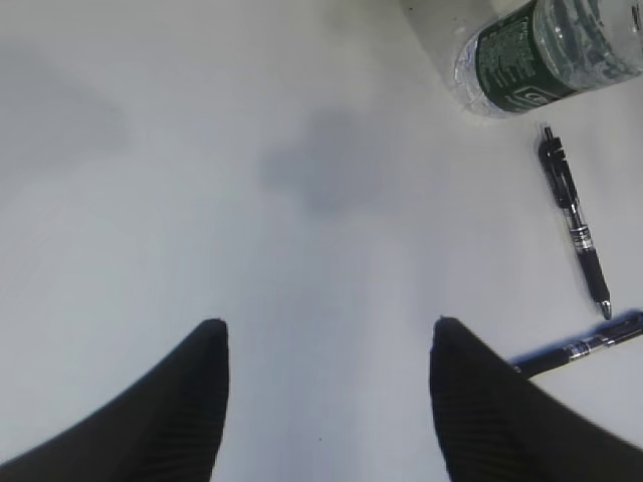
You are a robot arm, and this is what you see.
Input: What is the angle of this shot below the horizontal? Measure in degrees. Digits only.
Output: 73
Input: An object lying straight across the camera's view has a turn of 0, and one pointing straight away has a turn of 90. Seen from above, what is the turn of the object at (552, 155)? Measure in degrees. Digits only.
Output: 67
